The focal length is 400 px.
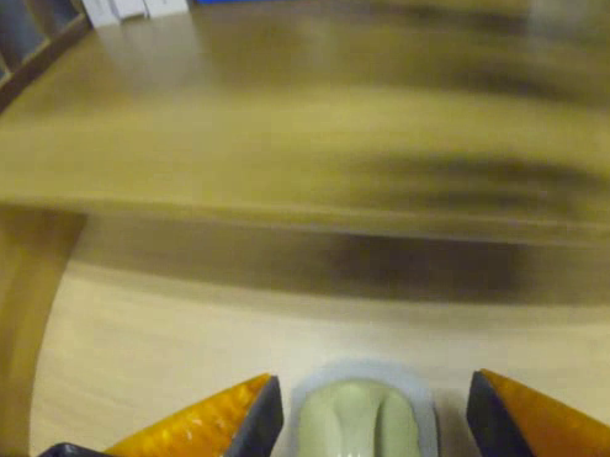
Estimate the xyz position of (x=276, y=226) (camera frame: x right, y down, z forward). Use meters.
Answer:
(-0.009, -0.001, 0.124)

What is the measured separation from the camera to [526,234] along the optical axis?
0.106m

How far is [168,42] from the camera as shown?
0.211 metres

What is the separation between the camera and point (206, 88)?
0.168 m

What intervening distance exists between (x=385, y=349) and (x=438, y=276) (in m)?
0.056

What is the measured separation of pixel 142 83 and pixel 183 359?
17.6cm

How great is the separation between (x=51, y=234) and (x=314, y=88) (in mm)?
231

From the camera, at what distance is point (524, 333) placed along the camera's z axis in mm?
184

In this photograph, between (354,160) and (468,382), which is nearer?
(354,160)

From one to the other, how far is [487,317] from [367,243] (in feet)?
0.279

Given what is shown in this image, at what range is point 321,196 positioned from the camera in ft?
0.395

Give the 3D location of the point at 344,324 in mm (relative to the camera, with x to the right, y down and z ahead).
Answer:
(20, 60, 209)

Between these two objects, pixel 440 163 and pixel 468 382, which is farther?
pixel 468 382

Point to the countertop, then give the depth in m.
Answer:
[382, 134], 0.132 m

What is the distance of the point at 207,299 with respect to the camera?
9.18 inches

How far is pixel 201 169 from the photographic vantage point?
136 mm

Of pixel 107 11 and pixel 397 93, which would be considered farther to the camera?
pixel 107 11

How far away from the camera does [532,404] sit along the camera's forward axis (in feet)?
0.322
